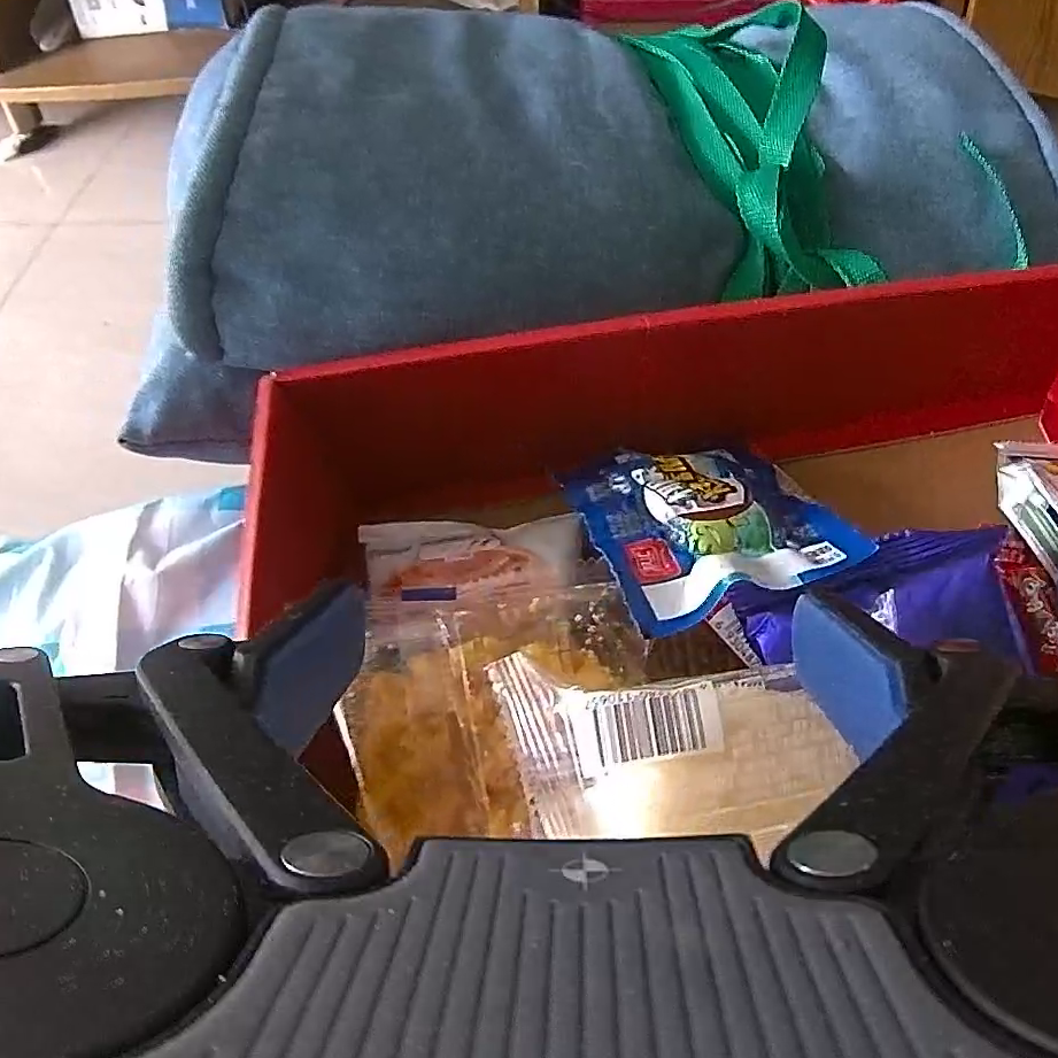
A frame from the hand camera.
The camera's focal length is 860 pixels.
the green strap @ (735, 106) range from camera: 32.2cm
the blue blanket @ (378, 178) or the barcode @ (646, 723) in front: The barcode
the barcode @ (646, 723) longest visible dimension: 3.0cm
